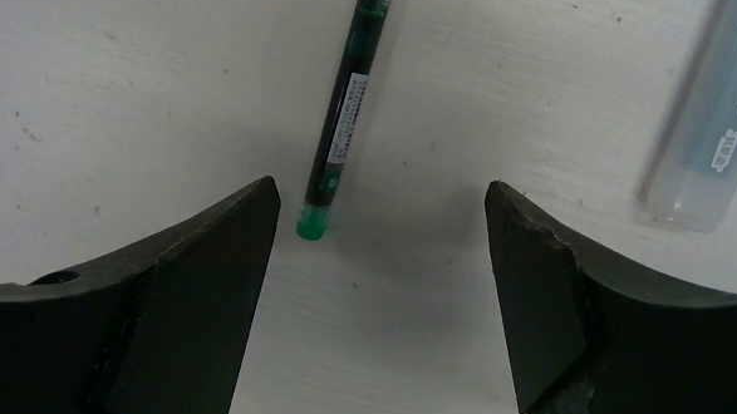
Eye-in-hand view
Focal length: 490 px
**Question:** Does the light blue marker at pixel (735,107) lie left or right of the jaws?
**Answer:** right

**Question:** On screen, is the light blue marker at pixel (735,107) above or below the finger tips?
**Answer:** above

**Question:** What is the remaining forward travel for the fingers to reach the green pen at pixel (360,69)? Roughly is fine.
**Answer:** 0.03 m

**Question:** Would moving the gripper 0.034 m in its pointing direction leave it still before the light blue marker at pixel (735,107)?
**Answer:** no

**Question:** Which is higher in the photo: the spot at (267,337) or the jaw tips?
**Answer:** the jaw tips

